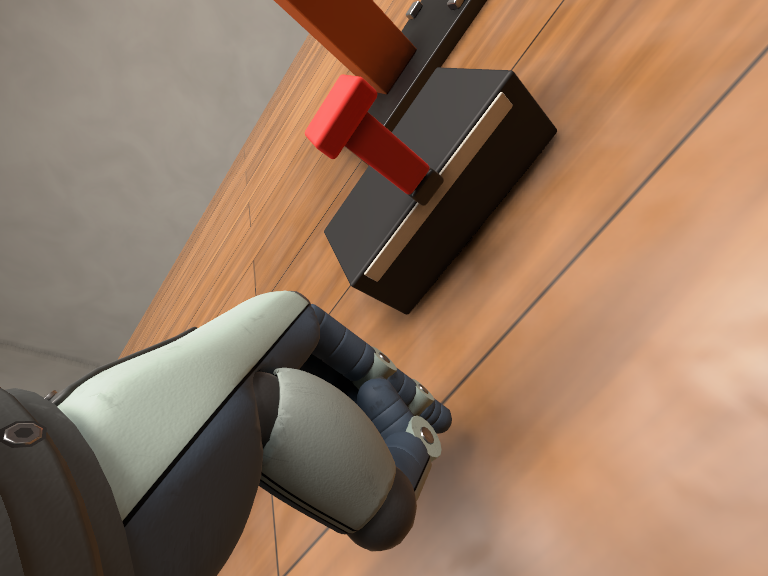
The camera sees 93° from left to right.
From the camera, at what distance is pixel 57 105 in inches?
101.94

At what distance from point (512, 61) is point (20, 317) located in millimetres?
4416

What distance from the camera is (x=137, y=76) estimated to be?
8.693ft

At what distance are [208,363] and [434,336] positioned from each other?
0.143 metres

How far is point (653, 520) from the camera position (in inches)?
4.10

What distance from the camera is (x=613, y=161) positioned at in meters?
0.161

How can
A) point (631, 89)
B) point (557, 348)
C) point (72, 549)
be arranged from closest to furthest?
point (72, 549), point (557, 348), point (631, 89)

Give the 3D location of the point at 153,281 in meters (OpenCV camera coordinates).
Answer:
(-2.144, -0.060, 3.416)

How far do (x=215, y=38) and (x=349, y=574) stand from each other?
340.7 centimetres

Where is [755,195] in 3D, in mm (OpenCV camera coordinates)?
(119, -30, 117)

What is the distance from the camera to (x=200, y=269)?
0.889 meters

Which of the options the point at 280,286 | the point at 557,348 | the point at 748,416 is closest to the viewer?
the point at 748,416

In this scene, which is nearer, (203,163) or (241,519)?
(241,519)

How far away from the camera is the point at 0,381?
118.26 inches

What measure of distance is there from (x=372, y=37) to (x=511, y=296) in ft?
0.971

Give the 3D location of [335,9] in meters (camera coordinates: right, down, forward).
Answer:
(-0.042, -0.242, 0.319)

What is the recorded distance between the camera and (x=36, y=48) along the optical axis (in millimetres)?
2416

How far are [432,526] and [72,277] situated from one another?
4067mm

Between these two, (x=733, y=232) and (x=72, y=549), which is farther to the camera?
(x=733, y=232)

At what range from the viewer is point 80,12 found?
2.398 meters

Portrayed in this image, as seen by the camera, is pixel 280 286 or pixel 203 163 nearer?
pixel 280 286

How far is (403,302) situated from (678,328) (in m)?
0.129

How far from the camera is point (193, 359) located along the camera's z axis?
70 millimetres
